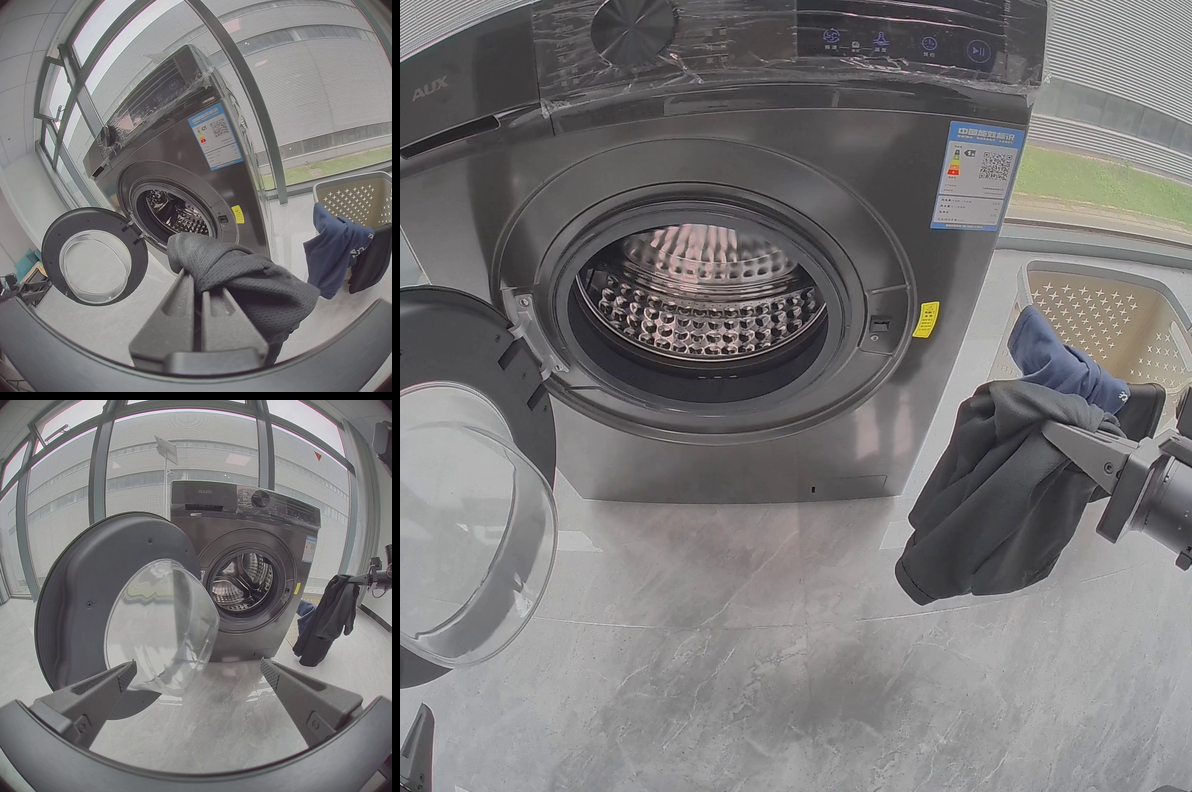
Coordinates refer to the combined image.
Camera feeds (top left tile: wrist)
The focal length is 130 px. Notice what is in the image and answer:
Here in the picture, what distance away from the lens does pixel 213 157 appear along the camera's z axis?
9.73 inches

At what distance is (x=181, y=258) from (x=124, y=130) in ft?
1.056

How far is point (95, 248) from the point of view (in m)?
0.410

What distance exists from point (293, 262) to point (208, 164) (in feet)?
2.152

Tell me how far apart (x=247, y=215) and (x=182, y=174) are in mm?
180

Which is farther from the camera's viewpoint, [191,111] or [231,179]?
[231,179]

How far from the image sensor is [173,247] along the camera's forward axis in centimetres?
10.3

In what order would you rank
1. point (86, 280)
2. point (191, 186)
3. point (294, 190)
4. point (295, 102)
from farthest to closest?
point (294, 190), point (295, 102), point (86, 280), point (191, 186)

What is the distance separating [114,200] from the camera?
0.502 metres

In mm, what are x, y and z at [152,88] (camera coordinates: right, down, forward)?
(-84, -207, 205)

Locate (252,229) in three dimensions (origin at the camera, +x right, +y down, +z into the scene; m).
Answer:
(0.142, 0.084, 0.312)

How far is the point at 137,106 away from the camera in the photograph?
0.235 meters

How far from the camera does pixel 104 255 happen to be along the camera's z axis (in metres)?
0.430

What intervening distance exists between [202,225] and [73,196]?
156.94 inches

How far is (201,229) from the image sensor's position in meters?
0.574

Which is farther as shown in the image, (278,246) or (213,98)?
(278,246)

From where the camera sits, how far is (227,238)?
37.2 centimetres
